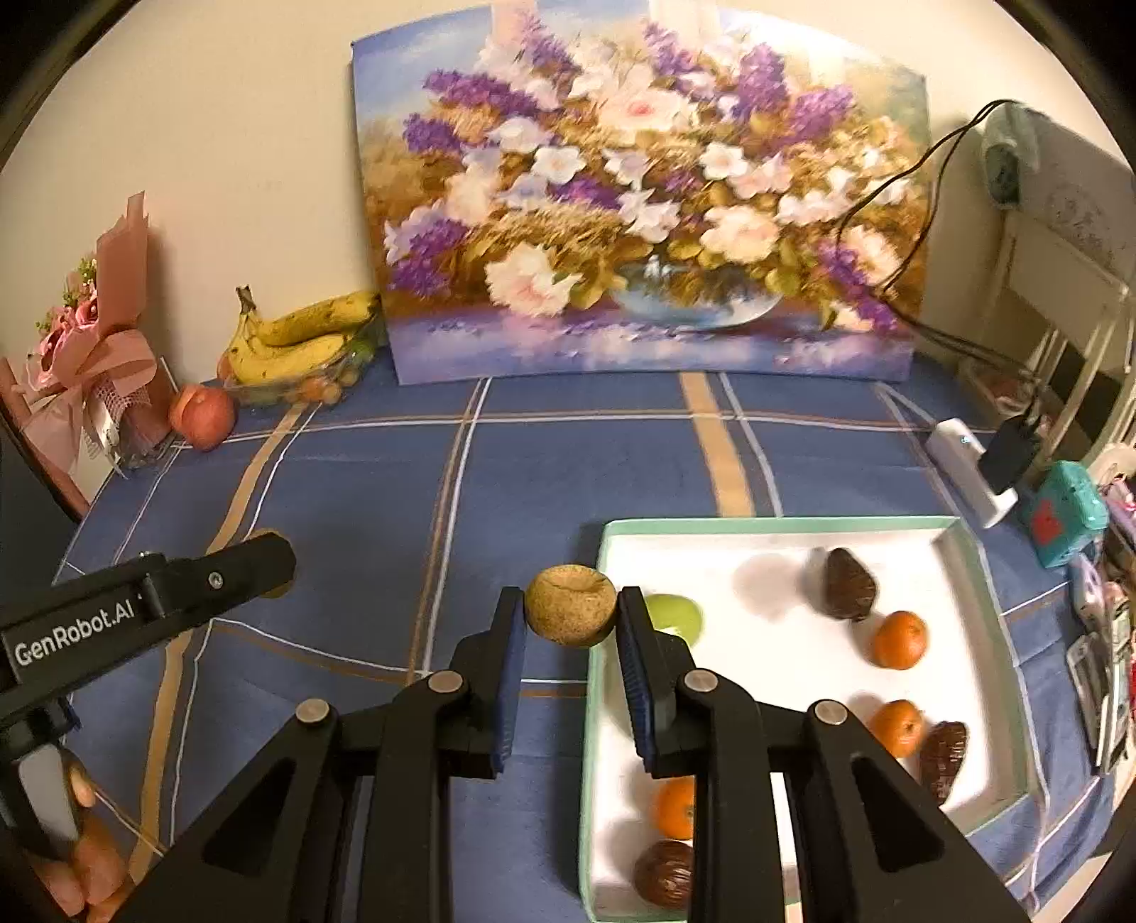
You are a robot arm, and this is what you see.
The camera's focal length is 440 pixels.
- The camera is staying still. Which way should the shallow white tray located at 751,575 move so it's centred from side to side in the photo? Return JSON.
- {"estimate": "left"}
- if the fingers only open to 1 cm, is the round brownish-green fruit located at 569,601 narrow enough for them? Return JSON.
- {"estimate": false}
- To bring the shallow white tray located at 751,575 to the apple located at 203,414, should the robot move it toward the left or the right side of the image? Return JSON.
- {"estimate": "left"}
- Pretend the robot grabs the shallow white tray located at 751,575 and brings it to the round brownish-green fruit located at 569,601. Does the gripper carry it left or right in the frame? Return JSON.
- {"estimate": "left"}
- Which is it in the photo: is the apple to the left or to the right of the flower painting? Return JSON.
- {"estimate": "left"}
- For moving the flower painting to the round brownish-green fruit located at 569,601, state the direction in the image: up or down. Return JSON.
- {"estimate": "down"}
